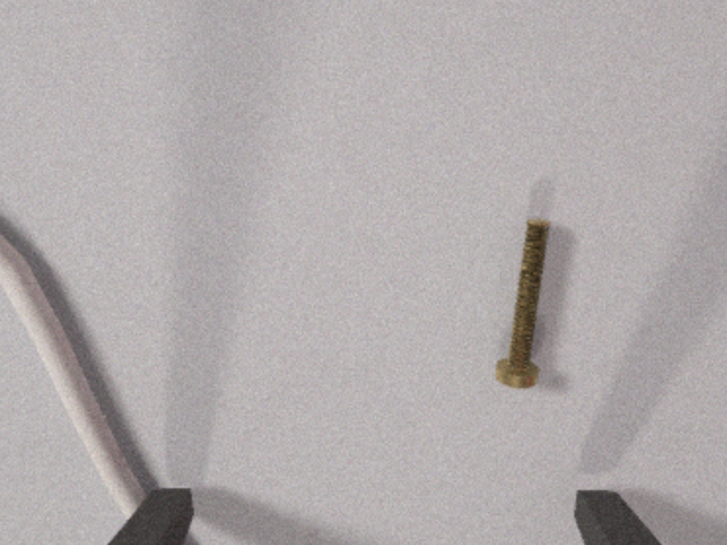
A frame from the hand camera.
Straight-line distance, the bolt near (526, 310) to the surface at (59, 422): 91 mm.
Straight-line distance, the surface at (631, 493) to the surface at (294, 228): 86 mm.
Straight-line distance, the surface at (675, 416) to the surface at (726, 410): 10 mm.
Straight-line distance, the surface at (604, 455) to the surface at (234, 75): 98 mm.
